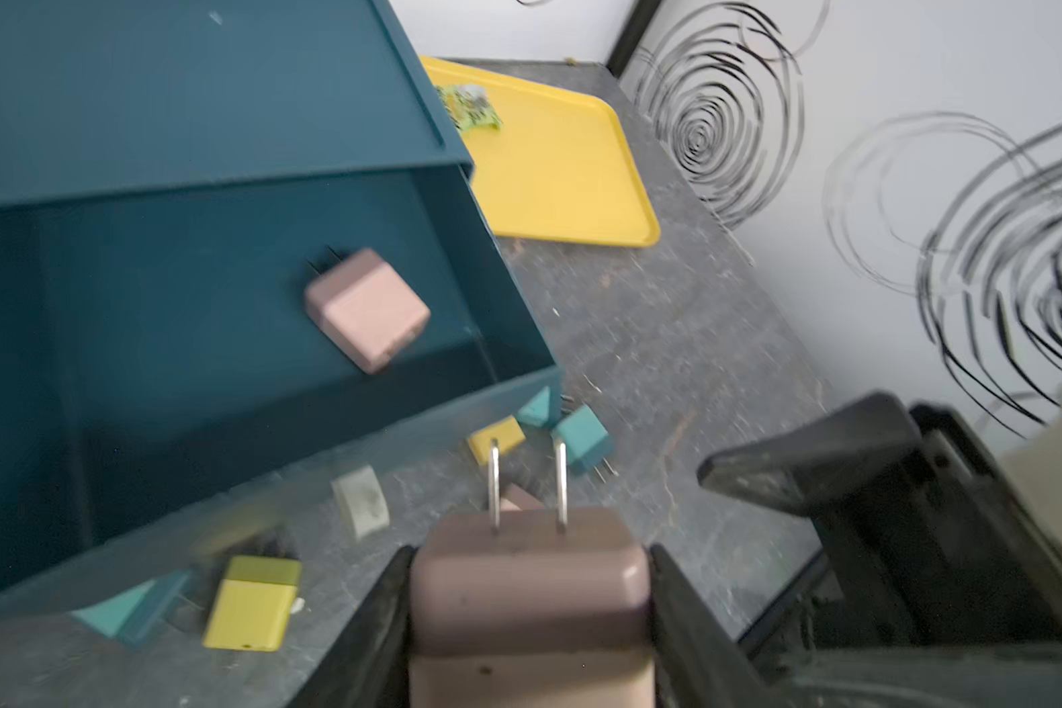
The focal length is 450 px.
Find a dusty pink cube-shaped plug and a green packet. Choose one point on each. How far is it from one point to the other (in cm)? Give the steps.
Dusty pink cube-shaped plug: at (361, 303), depth ≈ 21.8 cm
Green packet: at (473, 113), depth ≈ 58.1 cm
Offset in the image plane ≈ 23.5 cm
Depth offset = 58.1 - 21.8 = 36.3 cm
Straight-line distance = √(offset in the image plane² + depth offset²) = √(23.5² + 36.3²) = 43.2 cm
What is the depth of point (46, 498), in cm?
15.4
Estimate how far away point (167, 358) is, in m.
0.200
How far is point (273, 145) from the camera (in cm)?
19.1
